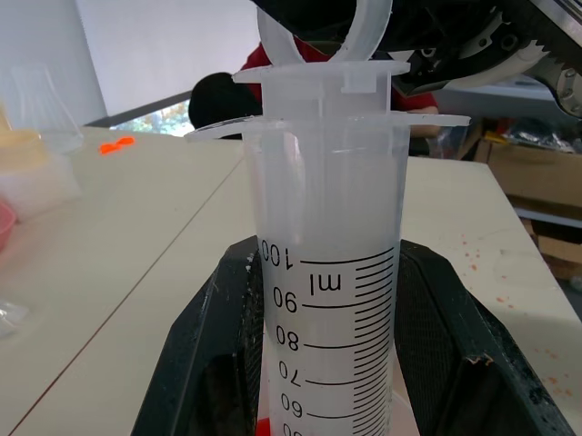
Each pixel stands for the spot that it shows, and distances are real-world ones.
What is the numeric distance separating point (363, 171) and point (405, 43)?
0.081 m

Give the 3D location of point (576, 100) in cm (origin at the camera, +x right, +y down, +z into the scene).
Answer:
(15.3, -6.5, 19.0)

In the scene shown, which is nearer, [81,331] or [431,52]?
[431,52]

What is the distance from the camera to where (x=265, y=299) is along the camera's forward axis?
0.086 m

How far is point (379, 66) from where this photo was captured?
0.231 ft

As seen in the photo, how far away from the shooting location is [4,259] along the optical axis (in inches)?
14.04

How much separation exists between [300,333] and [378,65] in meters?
0.059

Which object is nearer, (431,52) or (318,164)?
(318,164)

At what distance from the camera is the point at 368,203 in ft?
0.239

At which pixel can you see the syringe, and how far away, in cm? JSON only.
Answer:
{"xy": [327, 309], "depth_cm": 7.7}

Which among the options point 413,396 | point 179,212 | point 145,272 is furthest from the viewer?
point 179,212

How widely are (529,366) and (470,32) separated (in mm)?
109

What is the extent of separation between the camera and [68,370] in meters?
0.257

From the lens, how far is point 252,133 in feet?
0.243

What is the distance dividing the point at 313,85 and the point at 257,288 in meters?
0.045

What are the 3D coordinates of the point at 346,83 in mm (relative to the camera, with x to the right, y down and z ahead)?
(11, -27, 69)

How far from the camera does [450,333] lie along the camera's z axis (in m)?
0.061

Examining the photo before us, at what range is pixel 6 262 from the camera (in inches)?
13.82
